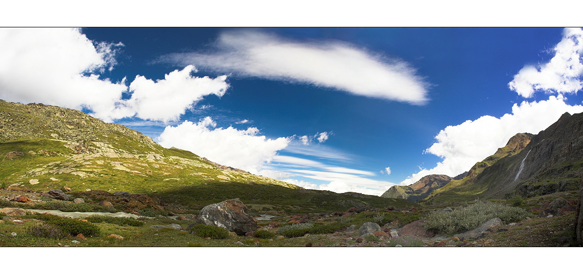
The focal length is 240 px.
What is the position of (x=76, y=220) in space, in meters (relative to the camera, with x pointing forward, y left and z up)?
(17.56, 15.96, -6.21)

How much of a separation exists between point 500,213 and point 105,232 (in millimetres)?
30043

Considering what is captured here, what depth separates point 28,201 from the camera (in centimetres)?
2927

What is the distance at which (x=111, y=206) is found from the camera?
34219 mm

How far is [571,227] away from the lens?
40.6 feet

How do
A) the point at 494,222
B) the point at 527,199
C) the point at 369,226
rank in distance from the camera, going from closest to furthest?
the point at 494,222, the point at 369,226, the point at 527,199

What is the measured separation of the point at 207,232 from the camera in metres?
20.9

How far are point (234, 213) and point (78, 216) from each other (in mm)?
16871

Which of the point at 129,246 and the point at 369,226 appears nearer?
the point at 129,246

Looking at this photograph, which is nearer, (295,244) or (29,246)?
(29,246)

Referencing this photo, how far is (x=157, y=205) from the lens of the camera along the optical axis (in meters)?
42.3

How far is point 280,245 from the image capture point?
744 inches

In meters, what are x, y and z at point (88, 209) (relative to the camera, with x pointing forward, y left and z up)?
(31.16, 26.73, -9.50)

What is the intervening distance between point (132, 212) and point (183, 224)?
987 cm

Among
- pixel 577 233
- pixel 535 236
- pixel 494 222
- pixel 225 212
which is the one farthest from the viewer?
pixel 225 212

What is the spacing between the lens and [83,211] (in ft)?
98.7

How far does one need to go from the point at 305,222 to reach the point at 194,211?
2982 cm

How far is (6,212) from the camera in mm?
20688

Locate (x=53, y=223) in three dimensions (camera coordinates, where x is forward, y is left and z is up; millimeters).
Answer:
(15734, 15868, -5782)

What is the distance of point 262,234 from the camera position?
23406 millimetres

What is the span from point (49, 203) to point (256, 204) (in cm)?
5206

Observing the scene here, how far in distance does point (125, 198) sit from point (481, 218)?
1955 inches

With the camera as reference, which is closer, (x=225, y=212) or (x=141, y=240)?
(x=141, y=240)
